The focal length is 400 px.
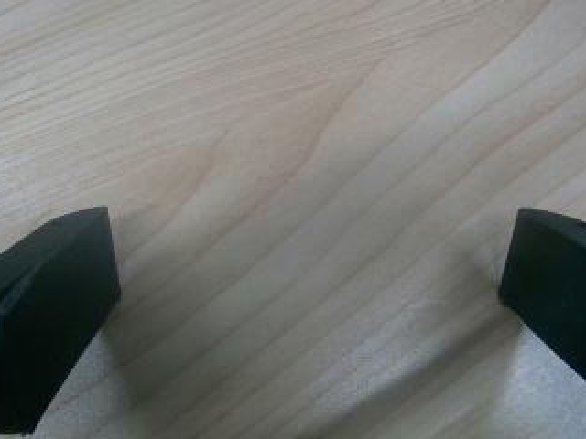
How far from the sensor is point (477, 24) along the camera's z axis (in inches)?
6.59

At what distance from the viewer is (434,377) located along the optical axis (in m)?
0.108

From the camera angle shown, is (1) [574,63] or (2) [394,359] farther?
(1) [574,63]

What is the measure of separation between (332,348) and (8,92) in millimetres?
145

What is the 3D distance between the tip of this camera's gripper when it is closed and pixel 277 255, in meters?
0.012

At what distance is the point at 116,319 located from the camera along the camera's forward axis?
110mm

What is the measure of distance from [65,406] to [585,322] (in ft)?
0.391

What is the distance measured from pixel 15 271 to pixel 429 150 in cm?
12.4

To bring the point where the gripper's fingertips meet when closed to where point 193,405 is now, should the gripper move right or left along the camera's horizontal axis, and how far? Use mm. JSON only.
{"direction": "left", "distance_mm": 31}

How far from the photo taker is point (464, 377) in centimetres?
10.9

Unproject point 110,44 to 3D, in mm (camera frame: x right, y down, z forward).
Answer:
(-72, -69, 153)

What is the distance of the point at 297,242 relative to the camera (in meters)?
0.123

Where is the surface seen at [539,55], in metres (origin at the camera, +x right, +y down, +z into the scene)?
(0.098, -0.065, 0.161)

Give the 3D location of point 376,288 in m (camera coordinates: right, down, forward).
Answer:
(0.024, 0.020, 0.118)

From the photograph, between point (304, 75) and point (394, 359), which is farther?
point (304, 75)

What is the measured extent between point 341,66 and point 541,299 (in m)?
0.108

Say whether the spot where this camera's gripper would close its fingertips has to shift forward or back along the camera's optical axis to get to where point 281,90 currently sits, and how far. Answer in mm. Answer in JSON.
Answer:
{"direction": "forward", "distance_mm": 34}

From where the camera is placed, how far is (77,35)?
15.4 cm

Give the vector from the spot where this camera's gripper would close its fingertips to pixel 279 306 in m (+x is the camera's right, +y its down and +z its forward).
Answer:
(-0.009, 0.017, 0.000)

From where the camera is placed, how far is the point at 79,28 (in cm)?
15.5

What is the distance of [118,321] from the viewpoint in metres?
0.110

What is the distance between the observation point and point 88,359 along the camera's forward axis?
0.345 ft

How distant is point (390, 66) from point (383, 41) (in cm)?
1.4

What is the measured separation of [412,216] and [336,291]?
0.036m
